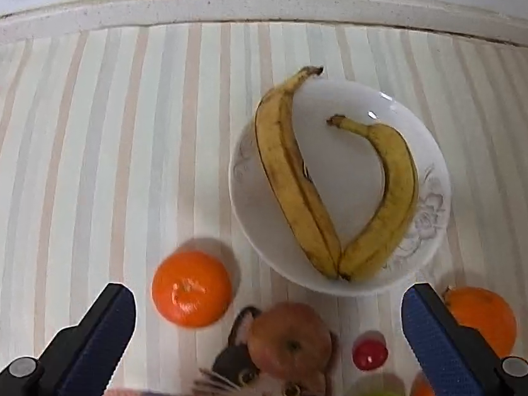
To reach the smaller orange at (192, 288) in this image, which way should the white plate at (342, 164) go vertically? down
Is the smaller orange at (192, 288) narrow enough to fit between fingers with a 0.1 metres opening? Reply YES or NO. YES
The smaller orange at (192, 288): which way does the white plate at (342, 164) have to move to get there, right or left? left
